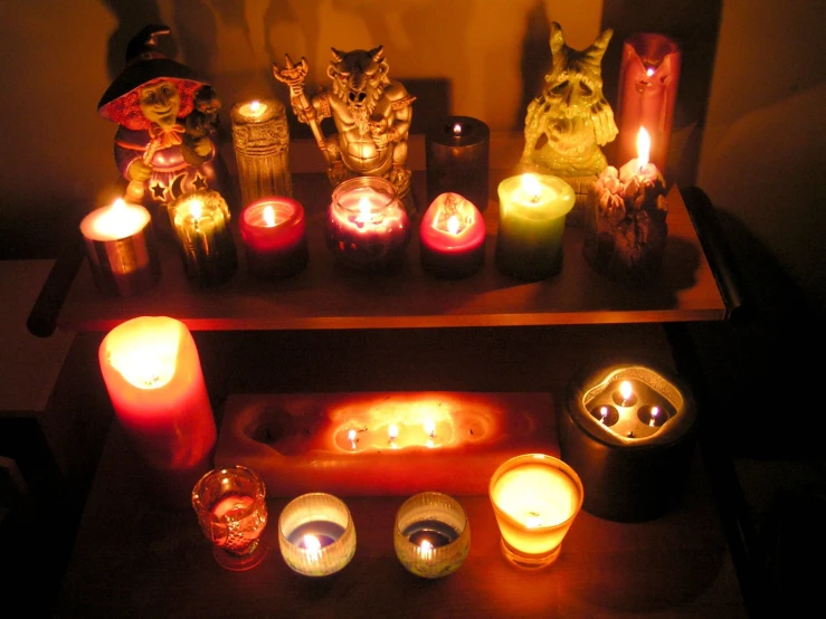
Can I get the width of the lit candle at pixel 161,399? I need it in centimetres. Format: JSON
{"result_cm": 7.2}

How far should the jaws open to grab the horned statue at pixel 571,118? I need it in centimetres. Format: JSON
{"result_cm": 7.3}

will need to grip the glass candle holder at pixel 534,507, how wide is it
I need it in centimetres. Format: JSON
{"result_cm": 7.0}

